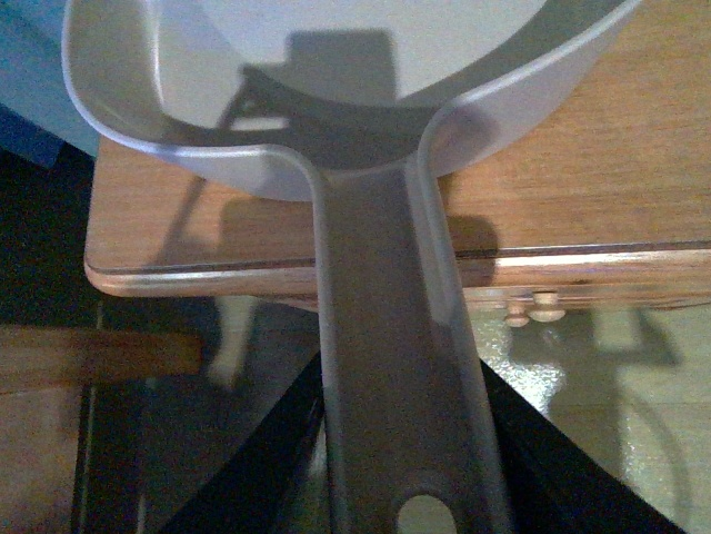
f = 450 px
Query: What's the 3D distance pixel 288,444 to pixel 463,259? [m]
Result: 0.109 m.
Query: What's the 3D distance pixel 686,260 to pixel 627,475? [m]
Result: 0.537 m.
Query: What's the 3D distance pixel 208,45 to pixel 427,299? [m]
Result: 0.171 m.
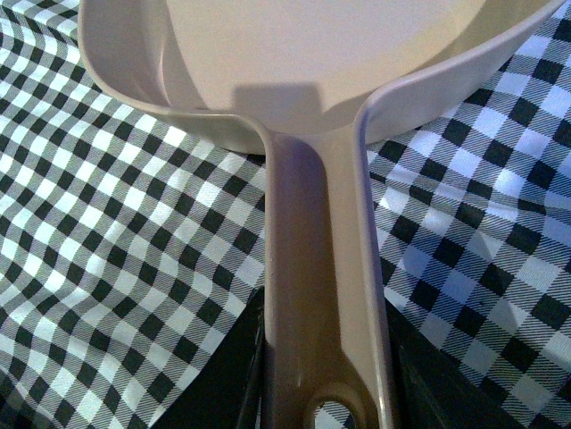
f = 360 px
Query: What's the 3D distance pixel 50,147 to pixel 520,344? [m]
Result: 0.267 m.
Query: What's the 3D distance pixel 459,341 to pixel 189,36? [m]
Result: 0.200 m.
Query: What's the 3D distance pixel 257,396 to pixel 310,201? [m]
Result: 0.053 m.
